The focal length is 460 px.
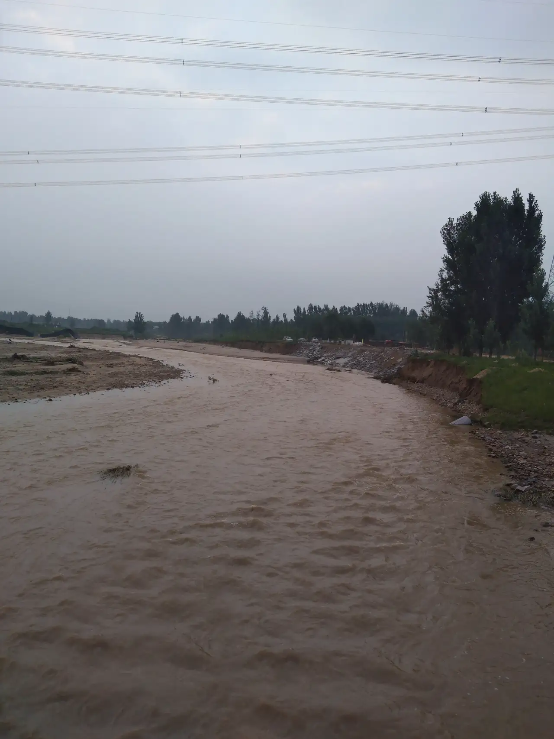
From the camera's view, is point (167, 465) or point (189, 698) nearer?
point (189, 698)

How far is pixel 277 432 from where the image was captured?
531 inches

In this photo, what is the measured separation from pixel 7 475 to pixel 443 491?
27.5 feet

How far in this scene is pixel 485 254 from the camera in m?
33.8

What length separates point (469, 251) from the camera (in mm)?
34938

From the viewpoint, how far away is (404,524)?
7.17m

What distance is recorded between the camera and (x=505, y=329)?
34.2 meters

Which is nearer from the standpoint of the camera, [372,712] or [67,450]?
[372,712]

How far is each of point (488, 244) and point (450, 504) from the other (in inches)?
1208

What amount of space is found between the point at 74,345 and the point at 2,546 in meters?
53.1

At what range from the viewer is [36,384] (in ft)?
65.4

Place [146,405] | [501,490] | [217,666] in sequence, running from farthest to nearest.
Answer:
[146,405]
[501,490]
[217,666]

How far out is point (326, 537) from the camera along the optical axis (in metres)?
6.56

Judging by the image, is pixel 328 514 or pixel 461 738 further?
pixel 328 514

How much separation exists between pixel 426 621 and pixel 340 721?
5.50ft

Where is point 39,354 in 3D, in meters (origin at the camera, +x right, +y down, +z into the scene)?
(-17.30, -1.12, 33.12)

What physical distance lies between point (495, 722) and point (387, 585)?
191cm

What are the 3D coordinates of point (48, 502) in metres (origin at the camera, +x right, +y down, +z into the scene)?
(-3.70, 2.15, 7.39)

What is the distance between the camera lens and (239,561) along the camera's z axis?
5750mm

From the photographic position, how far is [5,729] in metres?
3.21

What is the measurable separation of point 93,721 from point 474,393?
64.2 ft

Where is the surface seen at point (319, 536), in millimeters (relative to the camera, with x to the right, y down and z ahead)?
(617, 2407, 6586)

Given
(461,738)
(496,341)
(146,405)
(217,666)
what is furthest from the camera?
(496,341)
